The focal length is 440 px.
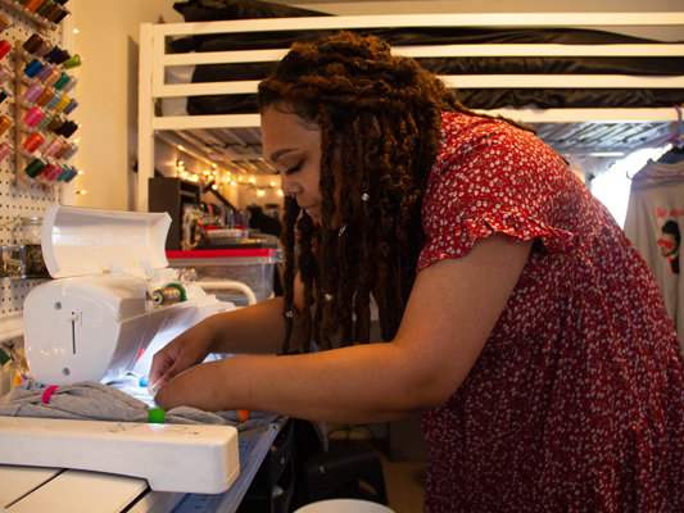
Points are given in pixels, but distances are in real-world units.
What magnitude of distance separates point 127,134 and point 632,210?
245 centimetres

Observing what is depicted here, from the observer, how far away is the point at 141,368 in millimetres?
907

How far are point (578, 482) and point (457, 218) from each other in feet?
1.49

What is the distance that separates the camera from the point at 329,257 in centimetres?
76

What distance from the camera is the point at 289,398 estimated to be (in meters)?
0.54

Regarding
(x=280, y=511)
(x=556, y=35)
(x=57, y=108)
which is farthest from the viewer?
(x=556, y=35)

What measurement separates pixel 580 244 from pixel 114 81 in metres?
1.82

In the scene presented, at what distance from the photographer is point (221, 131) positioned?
223cm

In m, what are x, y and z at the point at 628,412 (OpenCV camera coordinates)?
(0.43, 0.23, 0.67)

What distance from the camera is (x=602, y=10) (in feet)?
9.16

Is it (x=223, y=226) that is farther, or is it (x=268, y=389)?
(x=223, y=226)

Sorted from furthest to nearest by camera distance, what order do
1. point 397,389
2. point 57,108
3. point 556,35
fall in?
point 556,35 → point 57,108 → point 397,389

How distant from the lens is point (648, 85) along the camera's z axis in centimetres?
196

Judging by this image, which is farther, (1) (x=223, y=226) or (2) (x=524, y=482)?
(1) (x=223, y=226)

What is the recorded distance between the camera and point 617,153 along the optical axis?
2.70 metres

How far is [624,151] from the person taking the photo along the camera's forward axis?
2.69 metres

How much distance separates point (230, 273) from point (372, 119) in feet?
4.03

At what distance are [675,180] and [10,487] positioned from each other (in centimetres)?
259

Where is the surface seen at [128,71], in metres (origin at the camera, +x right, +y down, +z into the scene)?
(-0.94, -0.81, 1.92)

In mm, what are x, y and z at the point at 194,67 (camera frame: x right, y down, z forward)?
(-661, -848, 1959)

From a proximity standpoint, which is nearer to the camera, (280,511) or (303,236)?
(303,236)

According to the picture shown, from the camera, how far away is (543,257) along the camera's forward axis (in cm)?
60

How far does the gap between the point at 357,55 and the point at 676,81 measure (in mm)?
1991
